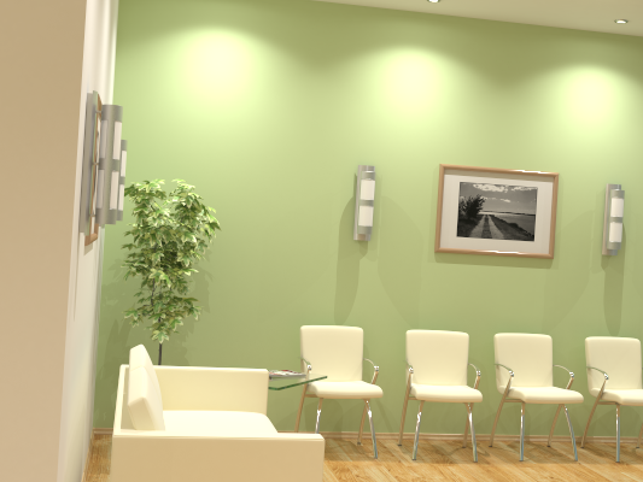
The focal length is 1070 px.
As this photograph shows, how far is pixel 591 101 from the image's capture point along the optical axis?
8.57 m

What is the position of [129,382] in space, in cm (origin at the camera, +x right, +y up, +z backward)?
(-88, -65, -501)

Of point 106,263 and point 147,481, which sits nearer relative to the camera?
point 147,481

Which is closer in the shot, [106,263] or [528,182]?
[106,263]

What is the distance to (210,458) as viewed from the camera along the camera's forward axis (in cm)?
445

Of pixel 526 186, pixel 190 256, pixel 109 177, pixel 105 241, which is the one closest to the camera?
pixel 109 177

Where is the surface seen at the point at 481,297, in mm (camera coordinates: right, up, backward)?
(1278, -446, -8454)

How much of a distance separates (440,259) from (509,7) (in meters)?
2.01

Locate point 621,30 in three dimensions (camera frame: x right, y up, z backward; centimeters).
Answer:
(241, 169, -845)

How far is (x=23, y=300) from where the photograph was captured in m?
3.90

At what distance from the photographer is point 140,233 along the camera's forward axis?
7155mm

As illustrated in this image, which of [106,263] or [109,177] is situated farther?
[106,263]

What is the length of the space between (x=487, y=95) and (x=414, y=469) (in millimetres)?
3011

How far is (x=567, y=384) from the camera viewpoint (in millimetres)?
8599

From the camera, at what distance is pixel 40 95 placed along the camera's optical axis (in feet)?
12.8

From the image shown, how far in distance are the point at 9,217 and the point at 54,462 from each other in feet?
2.94

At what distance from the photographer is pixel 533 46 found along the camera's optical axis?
8480 mm

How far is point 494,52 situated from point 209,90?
2.27 meters

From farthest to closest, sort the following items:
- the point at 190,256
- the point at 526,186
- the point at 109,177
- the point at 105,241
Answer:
the point at 526,186 → the point at 105,241 → the point at 190,256 → the point at 109,177

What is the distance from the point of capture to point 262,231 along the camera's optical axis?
8.15m

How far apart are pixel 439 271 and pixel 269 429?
2.91m

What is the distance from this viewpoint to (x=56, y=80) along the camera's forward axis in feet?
12.8

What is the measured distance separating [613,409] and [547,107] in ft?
8.29
